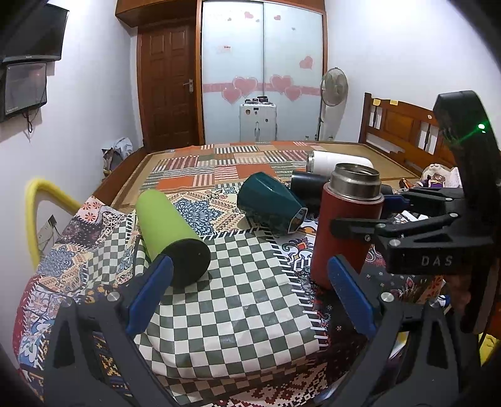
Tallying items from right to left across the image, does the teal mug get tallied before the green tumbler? yes
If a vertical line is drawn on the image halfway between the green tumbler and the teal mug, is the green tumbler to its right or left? left
